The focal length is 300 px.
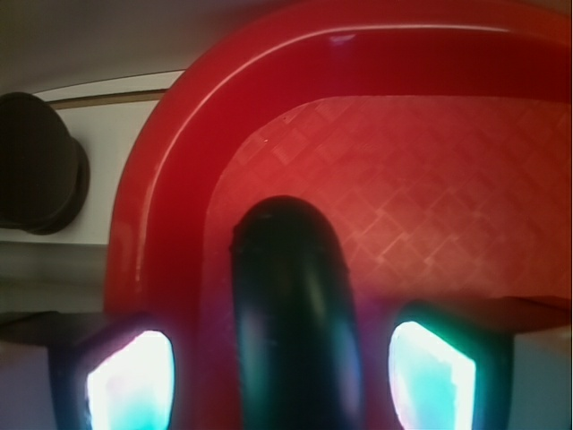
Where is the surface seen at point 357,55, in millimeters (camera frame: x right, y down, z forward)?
(22, -42, 73)

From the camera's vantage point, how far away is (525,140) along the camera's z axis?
0.08 m

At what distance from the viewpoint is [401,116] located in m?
0.08

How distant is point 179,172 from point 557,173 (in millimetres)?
103

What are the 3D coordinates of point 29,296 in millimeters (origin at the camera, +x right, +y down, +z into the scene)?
(-81, 25, 92)

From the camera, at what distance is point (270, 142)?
8.6 centimetres

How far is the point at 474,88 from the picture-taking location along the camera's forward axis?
7.7cm

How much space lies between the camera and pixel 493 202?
0.08 m

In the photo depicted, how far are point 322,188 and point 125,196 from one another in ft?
0.17

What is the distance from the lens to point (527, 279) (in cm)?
7.3

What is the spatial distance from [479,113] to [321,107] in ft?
0.14

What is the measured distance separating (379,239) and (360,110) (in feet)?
0.12

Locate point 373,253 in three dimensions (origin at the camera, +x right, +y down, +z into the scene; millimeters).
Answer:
(27, 9, 79)

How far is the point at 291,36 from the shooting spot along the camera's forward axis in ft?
0.23

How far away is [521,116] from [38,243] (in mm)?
152

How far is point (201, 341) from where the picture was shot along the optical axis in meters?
0.08

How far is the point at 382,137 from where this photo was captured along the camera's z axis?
82 millimetres
